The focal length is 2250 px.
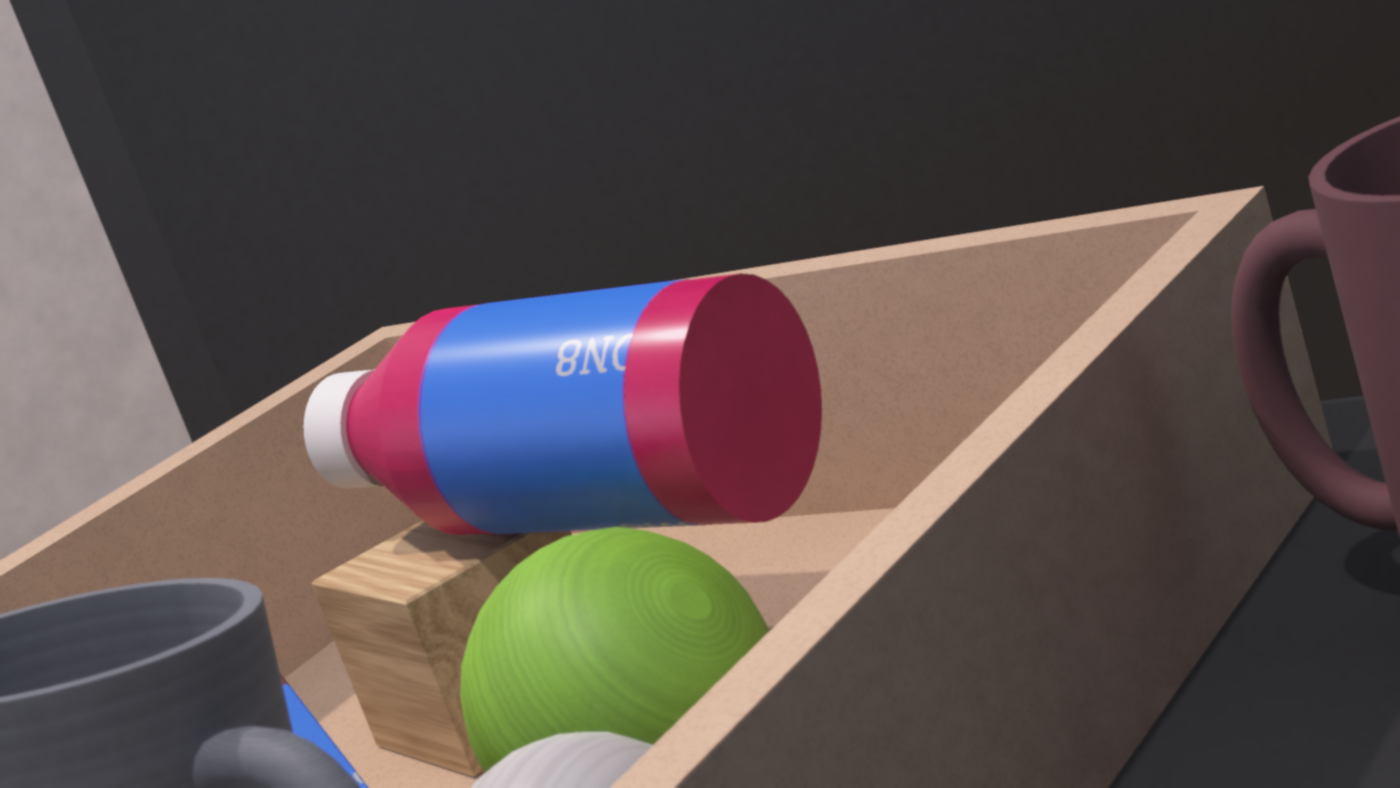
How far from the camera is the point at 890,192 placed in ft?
3.193

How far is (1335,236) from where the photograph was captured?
0.419 m

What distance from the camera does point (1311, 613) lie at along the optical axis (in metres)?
0.495

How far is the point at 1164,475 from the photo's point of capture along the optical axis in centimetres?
48.7

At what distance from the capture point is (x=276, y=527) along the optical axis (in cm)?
66.5

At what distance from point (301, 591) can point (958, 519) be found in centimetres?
30.6

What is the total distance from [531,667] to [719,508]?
0.064m

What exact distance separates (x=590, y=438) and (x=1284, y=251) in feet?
0.507

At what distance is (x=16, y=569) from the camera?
1.938ft

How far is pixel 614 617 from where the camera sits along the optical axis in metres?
0.455

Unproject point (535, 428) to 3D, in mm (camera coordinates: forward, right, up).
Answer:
(510, -37, -8)

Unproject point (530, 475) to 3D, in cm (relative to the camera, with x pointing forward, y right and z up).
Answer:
(51.5, -3.9, -1.9)

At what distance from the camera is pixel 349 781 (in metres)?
0.335

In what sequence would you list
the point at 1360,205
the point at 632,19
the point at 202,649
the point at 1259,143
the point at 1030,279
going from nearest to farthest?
1. the point at 202,649
2. the point at 1360,205
3. the point at 1030,279
4. the point at 1259,143
5. the point at 632,19

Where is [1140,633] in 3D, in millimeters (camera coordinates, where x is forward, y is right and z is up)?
(470, 92, -50)

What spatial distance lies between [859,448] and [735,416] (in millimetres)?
132

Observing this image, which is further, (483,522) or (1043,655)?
(483,522)

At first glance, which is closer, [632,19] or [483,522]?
[483,522]

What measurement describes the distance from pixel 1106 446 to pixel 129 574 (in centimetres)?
28.9

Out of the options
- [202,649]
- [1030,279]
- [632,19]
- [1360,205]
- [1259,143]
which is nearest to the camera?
[202,649]

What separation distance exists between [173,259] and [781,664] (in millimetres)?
877

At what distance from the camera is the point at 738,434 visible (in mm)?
502

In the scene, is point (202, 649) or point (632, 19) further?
point (632, 19)
